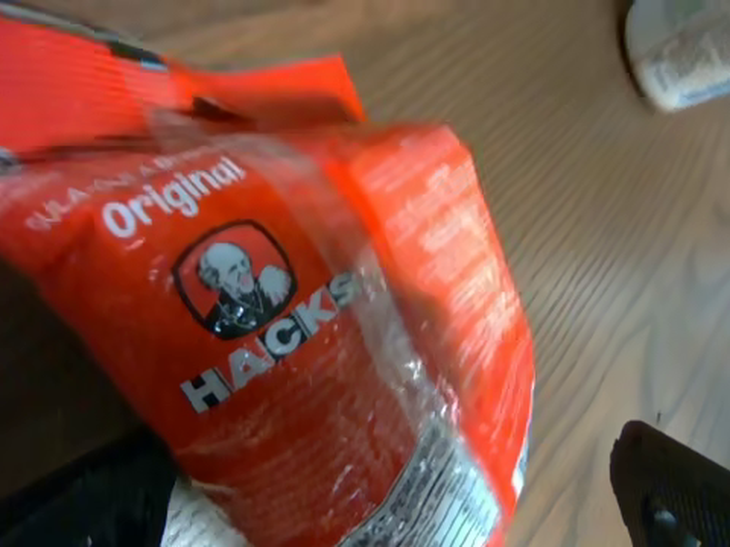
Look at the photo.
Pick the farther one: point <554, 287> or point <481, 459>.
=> point <554, 287>
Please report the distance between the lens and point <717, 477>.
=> 0.067 meters
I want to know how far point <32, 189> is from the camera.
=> 0.080 meters
